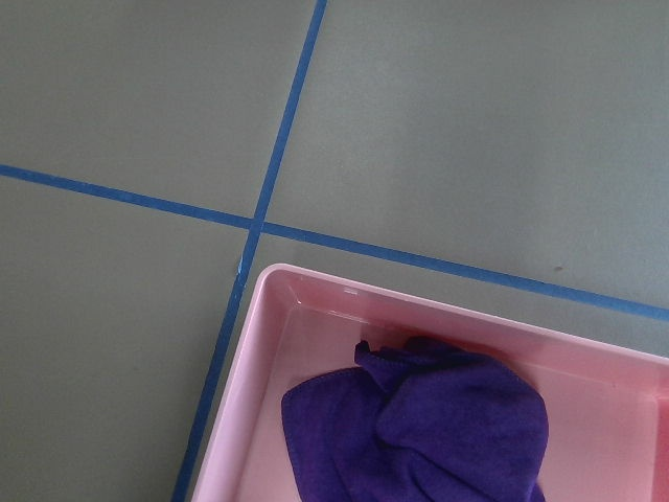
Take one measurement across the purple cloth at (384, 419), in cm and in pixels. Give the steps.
Actual size ≈ 19.2 cm
Endpoints: (282, 419), (546, 419)
Apparent size = 546 - 282 = 264 px
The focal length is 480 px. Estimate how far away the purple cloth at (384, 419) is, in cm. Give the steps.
Depth = focal length · actual size / apparent size = 480 · 19.2 / 264 = 34.9 cm
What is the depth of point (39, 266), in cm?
41.6
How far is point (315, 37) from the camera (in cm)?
47.1
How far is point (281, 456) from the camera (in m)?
0.372
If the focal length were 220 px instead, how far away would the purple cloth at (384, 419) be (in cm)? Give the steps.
Depth = focal length · actual size / apparent size = 220 · 19.2 / 264 = 16.0 cm
